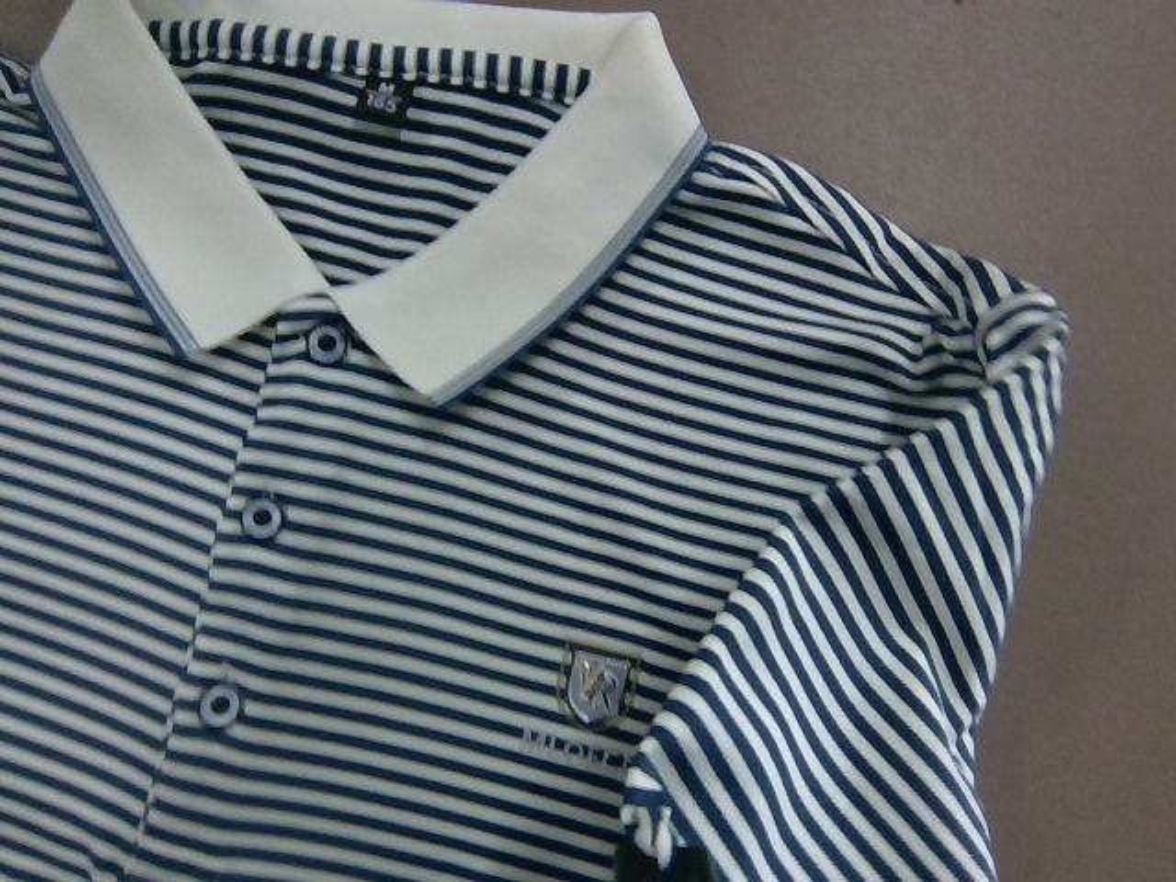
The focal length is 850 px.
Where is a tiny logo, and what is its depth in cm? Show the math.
Position in the image: (598, 680)
Endpoints: (587, 729), (604, 652)
Size in pixels = sqrt((604 - 587)**2 + (729 - 652)**2) = 79 px
True size ~ 2.0 cm
Distance from the camera = focal length * true size / size in pixels = 850 * 2.0 / 79 = 21.5 cm
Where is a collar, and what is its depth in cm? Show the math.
Position in the image: (210, 258)
Endpoints: (90, 202), (662, 202)
Size in pixels = 662 - 90 = 572 px
True size ~ 16.1 cm
Distance from the camera = focal length * true size / size in pixels = 850 * 16.1 / 572 = 23.9 cm
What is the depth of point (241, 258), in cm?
23.7
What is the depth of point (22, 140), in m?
0.24
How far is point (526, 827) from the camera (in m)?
0.22
